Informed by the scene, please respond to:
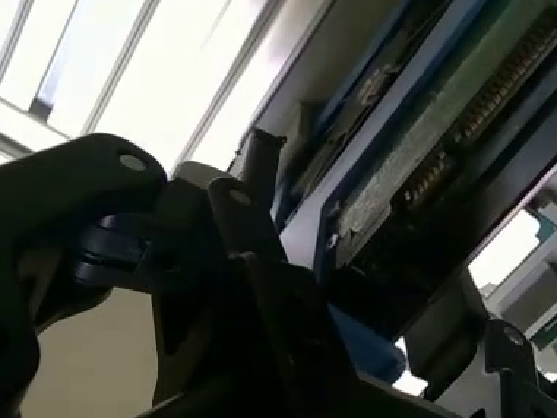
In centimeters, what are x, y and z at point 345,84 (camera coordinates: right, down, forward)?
(2.5, -4.6, 21.6)

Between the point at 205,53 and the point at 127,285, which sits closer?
the point at 127,285

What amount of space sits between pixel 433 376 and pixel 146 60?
17.6 centimetres

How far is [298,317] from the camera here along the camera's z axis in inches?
3.40

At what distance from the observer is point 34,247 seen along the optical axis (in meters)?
0.08

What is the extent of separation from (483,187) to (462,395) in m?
0.04

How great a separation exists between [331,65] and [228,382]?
0.554ft

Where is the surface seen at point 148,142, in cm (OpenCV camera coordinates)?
(-5.6, -2.9, 25.8)

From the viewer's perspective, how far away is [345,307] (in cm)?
10.3

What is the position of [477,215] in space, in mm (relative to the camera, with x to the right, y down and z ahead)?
(32, 1, 91)

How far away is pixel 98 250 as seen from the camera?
0.319ft

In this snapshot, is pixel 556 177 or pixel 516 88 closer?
pixel 516 88

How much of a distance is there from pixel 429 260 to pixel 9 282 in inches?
2.47

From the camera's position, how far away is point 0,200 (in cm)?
8.6

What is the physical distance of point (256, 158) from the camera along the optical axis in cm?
13.8

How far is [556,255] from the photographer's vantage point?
0.25 m

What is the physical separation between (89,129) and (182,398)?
202mm

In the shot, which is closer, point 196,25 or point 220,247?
point 220,247

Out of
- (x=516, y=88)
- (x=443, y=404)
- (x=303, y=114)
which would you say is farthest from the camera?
(x=303, y=114)

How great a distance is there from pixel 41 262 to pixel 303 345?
0.131 feet

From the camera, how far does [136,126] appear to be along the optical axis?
25.5 centimetres

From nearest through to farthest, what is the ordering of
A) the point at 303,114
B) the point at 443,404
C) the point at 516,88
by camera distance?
the point at 516,88 → the point at 443,404 → the point at 303,114

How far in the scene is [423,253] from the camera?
9.6cm
